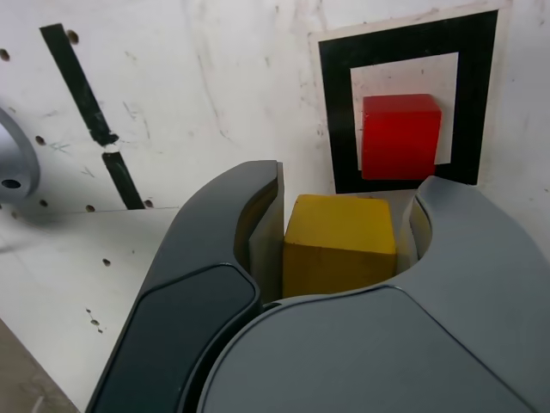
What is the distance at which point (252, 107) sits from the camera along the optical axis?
23.3 centimetres

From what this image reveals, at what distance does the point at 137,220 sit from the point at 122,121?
9.5cm

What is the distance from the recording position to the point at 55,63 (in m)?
0.24

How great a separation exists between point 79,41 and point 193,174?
4.73 inches

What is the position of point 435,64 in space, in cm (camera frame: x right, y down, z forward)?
(9.6, -8.4, 19.6)

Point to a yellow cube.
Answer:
(338, 243)

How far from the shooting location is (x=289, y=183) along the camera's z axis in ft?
0.85

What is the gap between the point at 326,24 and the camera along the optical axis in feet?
0.65

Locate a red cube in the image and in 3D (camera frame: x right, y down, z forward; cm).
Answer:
(401, 136), at (7.0, -3.8, 18.1)

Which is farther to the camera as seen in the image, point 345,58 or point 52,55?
point 52,55

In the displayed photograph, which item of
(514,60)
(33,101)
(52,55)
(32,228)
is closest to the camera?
(514,60)

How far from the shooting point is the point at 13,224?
0.34 metres

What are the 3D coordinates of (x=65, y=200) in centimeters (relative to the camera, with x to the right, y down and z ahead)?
(-19.5, -0.7, 31.3)

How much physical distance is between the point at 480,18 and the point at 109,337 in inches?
19.39

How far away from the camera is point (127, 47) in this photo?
0.23 meters

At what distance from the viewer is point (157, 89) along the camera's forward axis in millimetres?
239

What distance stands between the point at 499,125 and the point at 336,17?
4.76 inches

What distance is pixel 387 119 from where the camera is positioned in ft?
0.58

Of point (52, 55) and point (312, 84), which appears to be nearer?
point (312, 84)
